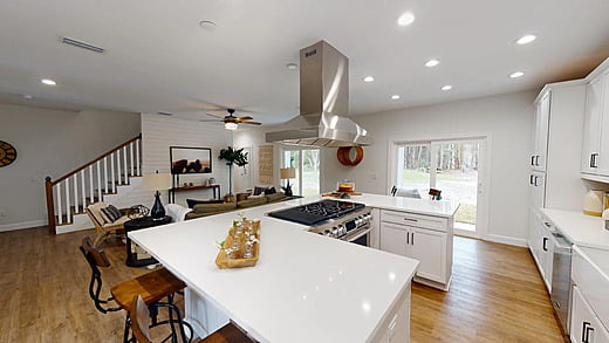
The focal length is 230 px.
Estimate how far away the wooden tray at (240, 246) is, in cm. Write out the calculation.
Endpoints: (241, 218), (241, 267)
Actual span: about 26.4 cm
Apparent span = 267 - 218 = 49 px
Distance from the camera = focal length * actual span / apparent span = 230 * 26.4 / 49 = 123.9 cm
